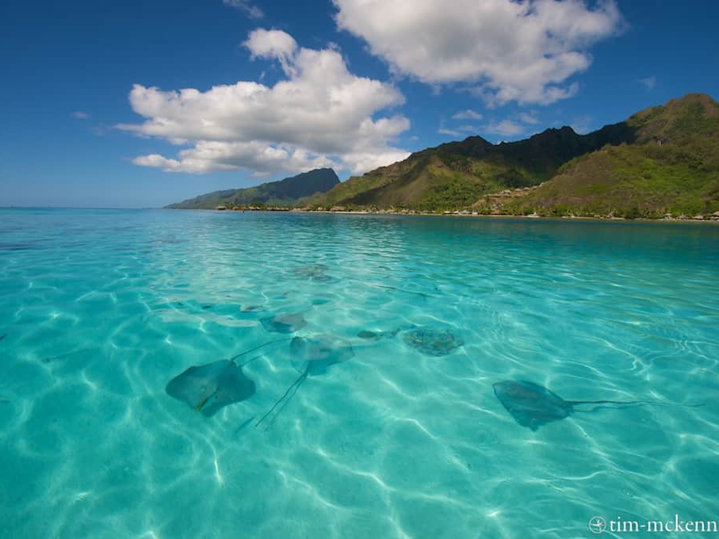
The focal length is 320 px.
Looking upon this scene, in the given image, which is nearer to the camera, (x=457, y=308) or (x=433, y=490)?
(x=433, y=490)

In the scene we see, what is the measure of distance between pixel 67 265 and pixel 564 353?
60.2 ft

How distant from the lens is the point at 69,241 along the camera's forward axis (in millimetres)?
23374

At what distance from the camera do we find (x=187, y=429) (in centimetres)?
427

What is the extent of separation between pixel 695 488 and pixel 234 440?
525cm

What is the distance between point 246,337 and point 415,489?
4.78 meters

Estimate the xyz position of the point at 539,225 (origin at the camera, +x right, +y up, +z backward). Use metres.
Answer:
(37.88, 9.18, -65.86)

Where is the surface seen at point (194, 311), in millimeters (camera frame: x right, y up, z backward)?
(-4242, -1103, -8456)

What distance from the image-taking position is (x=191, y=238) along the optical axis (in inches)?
1088

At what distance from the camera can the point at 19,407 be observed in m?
4.63

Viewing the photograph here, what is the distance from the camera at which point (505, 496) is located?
3.29m

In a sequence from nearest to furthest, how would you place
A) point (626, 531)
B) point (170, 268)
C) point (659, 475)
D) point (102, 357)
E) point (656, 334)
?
point (626, 531)
point (659, 475)
point (102, 357)
point (656, 334)
point (170, 268)

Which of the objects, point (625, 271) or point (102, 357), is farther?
point (625, 271)

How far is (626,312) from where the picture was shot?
8.69m

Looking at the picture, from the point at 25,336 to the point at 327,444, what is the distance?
7.06 metres

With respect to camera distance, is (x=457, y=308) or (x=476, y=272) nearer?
(x=457, y=308)

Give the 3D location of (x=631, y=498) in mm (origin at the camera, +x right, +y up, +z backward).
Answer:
(2832, -2380, -3225)

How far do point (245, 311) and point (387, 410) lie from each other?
533 centimetres

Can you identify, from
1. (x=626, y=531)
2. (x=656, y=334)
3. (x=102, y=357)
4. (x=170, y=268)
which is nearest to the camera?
(x=626, y=531)

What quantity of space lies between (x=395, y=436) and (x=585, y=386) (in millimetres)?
3395

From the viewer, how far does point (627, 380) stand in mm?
5297

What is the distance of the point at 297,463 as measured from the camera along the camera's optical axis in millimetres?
3767

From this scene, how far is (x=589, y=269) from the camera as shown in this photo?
620 inches
